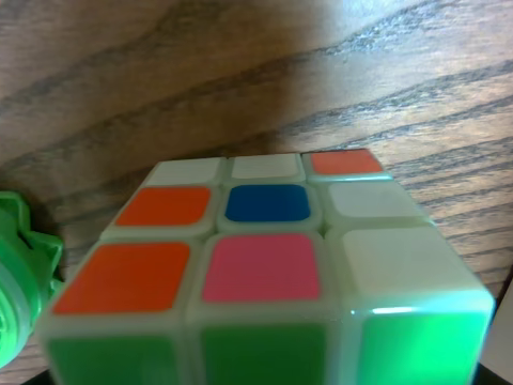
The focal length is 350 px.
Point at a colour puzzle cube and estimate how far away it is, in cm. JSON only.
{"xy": [270, 274], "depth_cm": 4.7}
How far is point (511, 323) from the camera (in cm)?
11.3
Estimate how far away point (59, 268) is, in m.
0.10
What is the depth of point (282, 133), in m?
0.09
